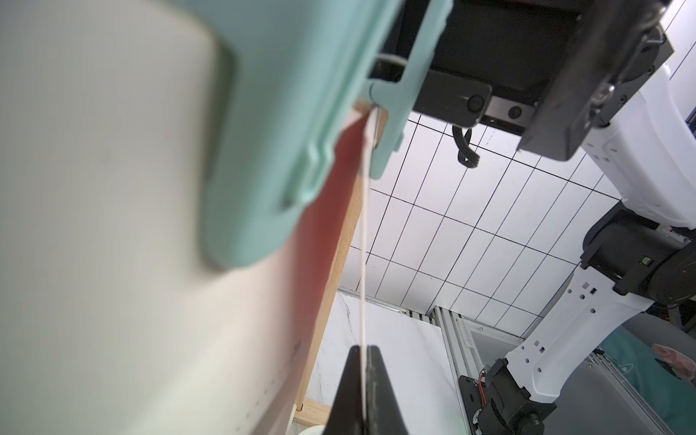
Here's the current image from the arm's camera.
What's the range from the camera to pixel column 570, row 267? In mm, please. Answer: 609 mm
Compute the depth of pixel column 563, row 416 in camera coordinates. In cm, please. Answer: 51.5 cm
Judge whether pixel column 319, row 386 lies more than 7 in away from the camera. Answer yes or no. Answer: yes
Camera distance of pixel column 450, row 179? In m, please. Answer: 0.556 m
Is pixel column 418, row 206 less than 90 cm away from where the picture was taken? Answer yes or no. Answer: yes
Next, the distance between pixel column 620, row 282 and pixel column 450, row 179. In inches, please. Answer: 12.7 in
